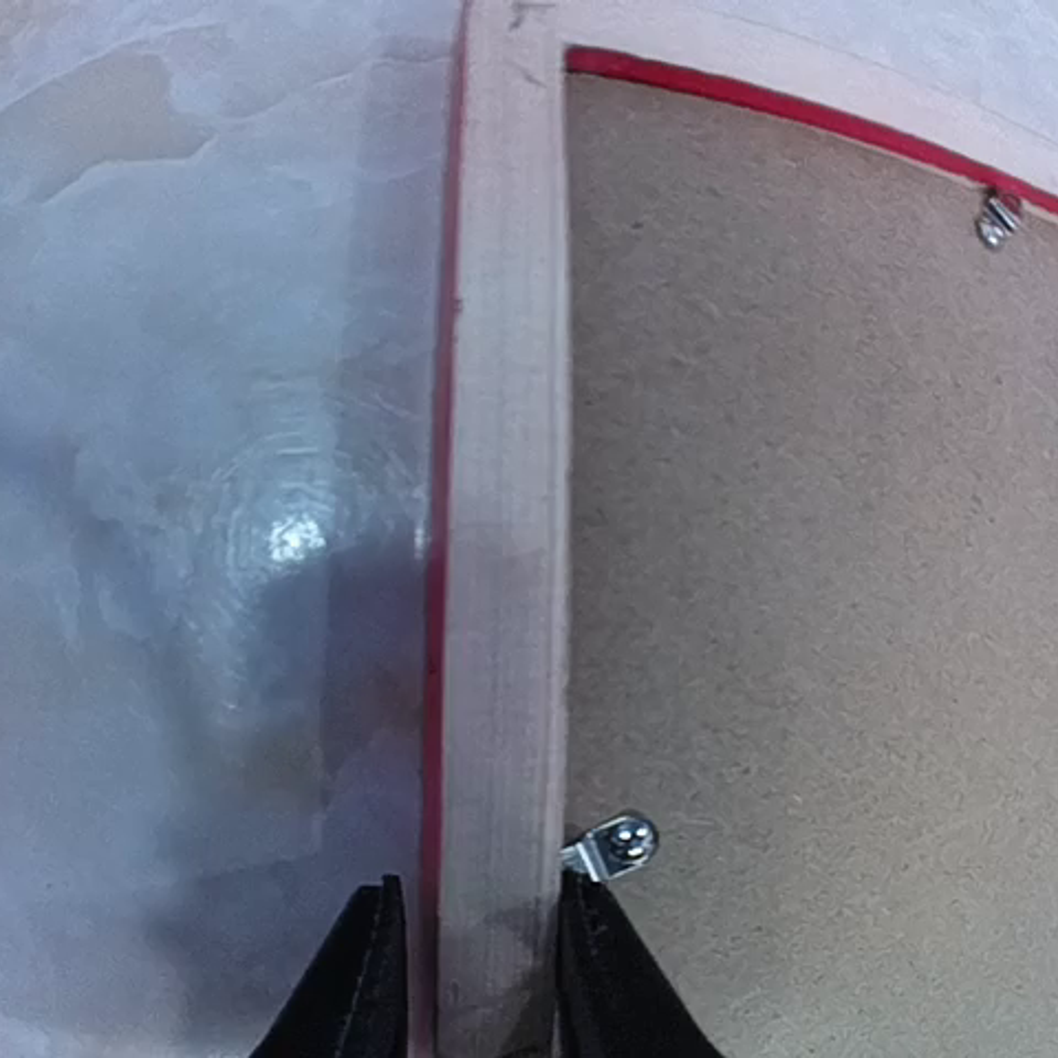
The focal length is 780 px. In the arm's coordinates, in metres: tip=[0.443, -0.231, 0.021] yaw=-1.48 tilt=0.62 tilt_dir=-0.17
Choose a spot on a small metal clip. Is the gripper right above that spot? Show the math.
Small metal clip: at (616, 847)
Spot straight below the gripper: (478, 916)
Error right in the image ≈ 0.021 m
Error up in the image ≈ 0.006 m
Image right, in the arm's axes = (cos(yaw), sin(yaw)) = (cos(-1.48), sin(-1.48)) = (0.091, -0.996)
Image up, in the arm's axes = (-sin(yaw), cos(yaw)) = (0.996, 0.091)
Move = error right · image right + error up · image up = 0.021 · (0.091, -0.996) + 0.006 · (0.996, 0.091) = (0.008, -0.020) m
Target = tip + move = (0.443, -0.231) + (0.008, -0.020) = (0.451, -0.251) m
Distance to move = √(0.008² + (-0.020)²) = 0.022 m
Lined up (within 0.02 m)? 0.022 ≥ 0.02, so no
